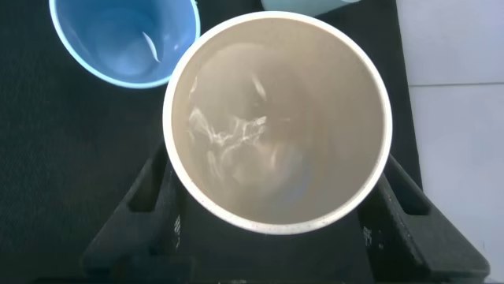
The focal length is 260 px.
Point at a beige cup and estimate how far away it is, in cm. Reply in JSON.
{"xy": [277, 117], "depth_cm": 12.5}
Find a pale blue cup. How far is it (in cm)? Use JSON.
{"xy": [127, 38], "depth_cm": 23.1}
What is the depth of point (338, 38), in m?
0.086
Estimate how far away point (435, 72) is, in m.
0.416
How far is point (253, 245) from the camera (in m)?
0.337
